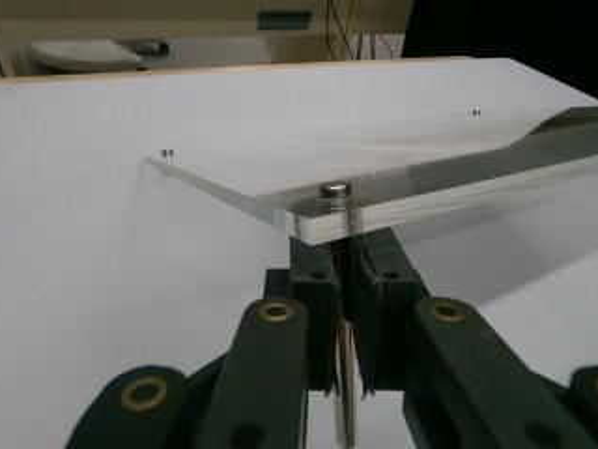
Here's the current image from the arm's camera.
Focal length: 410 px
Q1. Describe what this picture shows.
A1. A dark gripper holds a metal pin whose round head sits above the corner of a clear plate, with a white surface below.

Q2. What's the camera depth reading for pixel (415, 289) (mm)?
A2. 76 mm

Q3. Determine the distance from pixel (286, 98) to the thin metal pin at (346, 373). [mm]
A3. 345 mm

Q4. What's the camera depth reading for pixel (286, 98) (mm)?
A4. 397 mm

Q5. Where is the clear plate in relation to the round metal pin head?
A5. The clear plate is under the round metal pin head.

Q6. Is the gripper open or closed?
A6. Closed around a metal pin

Q7. What's the range from the camera to the thin metal pin at (346, 373) (mm)?
A7. 90 mm

